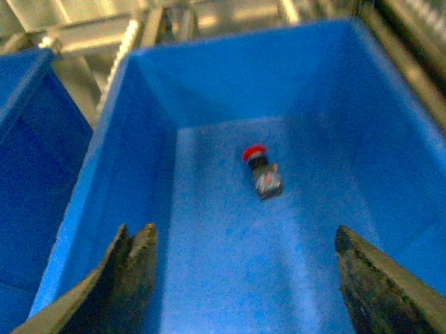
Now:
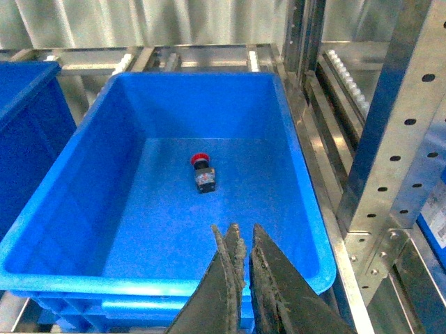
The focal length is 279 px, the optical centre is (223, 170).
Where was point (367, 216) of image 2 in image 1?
out of view
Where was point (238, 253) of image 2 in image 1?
on the gripper
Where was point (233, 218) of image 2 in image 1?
[315, 231]
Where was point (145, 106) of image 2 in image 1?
[171, 91]
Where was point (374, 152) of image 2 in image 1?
out of view
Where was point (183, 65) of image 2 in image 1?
[203, 23]
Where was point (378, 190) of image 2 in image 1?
out of view
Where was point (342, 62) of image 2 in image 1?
out of view
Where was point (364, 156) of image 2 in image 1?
out of view
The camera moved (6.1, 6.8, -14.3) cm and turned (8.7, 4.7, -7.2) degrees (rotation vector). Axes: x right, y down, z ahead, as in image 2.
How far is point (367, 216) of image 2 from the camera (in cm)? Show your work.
Same point in image 1: out of view, so can't triangulate
Estimated depth ≈ 38.6 cm
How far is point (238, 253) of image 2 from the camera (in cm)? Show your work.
Same point in image 1: it moves with the camera, so can't triangulate
Estimated depth ≈ 8.0 cm
